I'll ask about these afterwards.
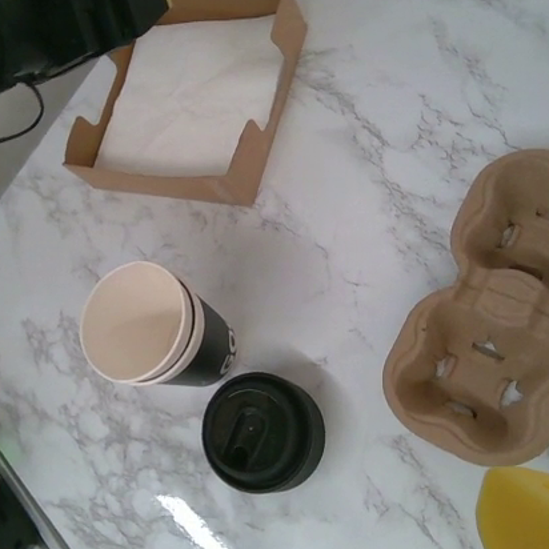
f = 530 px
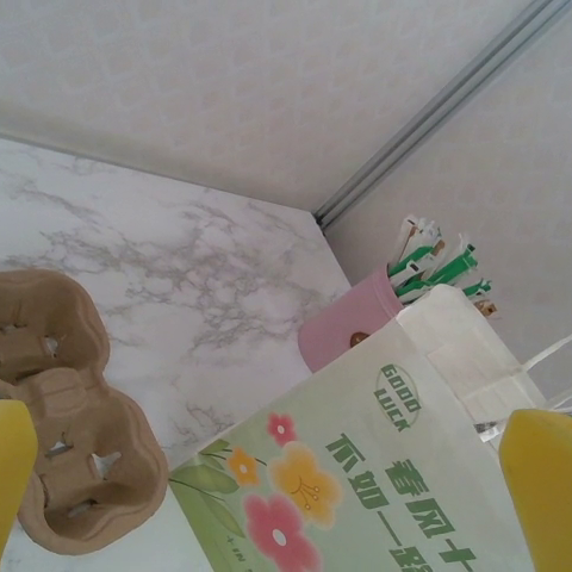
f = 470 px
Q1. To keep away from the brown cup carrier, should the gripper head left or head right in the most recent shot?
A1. Right.

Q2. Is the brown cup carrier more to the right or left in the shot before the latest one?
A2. Right.

